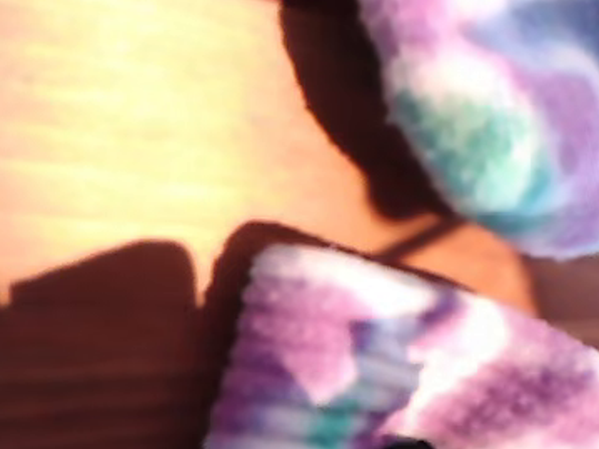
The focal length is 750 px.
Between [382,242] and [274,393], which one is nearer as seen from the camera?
[274,393]

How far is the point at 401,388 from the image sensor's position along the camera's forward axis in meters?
0.112

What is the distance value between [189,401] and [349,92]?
0.051m

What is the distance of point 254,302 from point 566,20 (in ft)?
0.192

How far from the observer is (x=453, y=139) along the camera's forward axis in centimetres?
9.3

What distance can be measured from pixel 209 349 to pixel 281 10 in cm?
4.8

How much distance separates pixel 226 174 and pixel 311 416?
1.38 inches

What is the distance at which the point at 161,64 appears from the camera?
9.9 cm

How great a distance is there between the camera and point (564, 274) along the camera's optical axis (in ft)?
0.476

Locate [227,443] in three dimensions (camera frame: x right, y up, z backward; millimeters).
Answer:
(-10, -30, -102)

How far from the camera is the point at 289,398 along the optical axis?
0.101m

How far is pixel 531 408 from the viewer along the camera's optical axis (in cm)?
12.0

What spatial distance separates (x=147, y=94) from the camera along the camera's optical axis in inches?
3.90

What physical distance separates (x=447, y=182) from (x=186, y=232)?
36 millimetres

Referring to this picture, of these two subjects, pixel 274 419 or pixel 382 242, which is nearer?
pixel 274 419

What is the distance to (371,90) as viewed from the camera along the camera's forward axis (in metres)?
0.114

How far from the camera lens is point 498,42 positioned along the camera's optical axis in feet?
0.316

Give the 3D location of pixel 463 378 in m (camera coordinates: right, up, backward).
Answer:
(0.026, -0.025, -0.118)

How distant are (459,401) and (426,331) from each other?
0.015 metres

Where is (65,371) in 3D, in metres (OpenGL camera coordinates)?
(-0.031, -0.020, -0.102)
